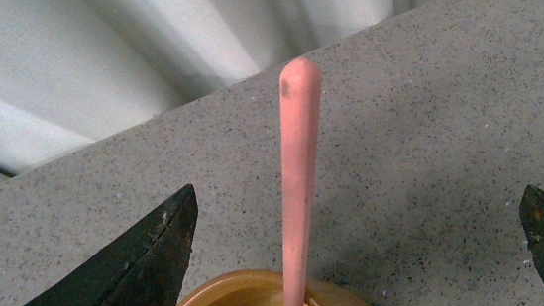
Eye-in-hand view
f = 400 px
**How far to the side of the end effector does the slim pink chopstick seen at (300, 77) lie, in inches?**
0.4 inches to the left.

